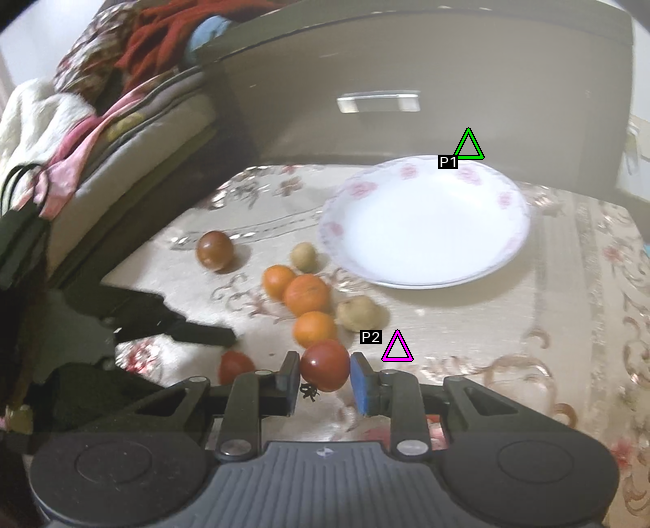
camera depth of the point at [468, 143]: 0.27 m
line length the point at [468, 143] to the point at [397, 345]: 0.23 m
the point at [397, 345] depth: 0.20 m
